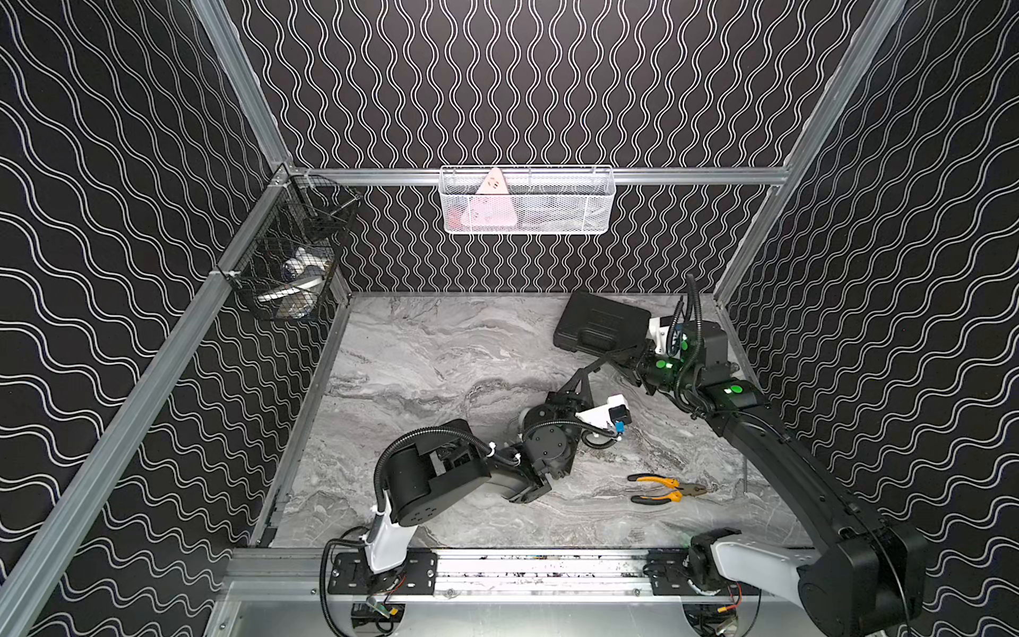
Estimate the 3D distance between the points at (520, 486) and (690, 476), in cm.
46.1
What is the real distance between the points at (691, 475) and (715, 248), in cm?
64.7
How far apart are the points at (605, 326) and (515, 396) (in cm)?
31.4
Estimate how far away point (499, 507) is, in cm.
83.8
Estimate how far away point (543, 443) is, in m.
0.639
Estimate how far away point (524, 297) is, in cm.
123.3
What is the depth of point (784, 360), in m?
0.976
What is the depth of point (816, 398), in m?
0.868
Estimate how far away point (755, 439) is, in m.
0.515
